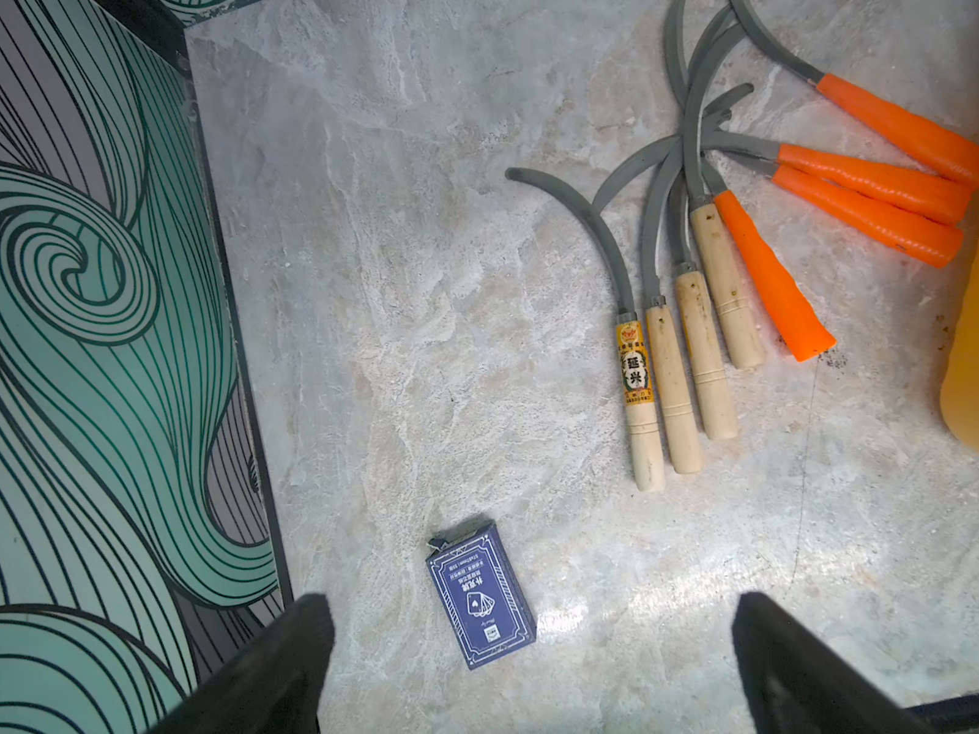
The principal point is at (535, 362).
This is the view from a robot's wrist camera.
If the camera's axes are x right, y down, z forward, what are the coordinates of the labelled wooden-handled sickle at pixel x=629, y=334 relative to the camera, in m? -> (0.081, -0.030, 0.334)
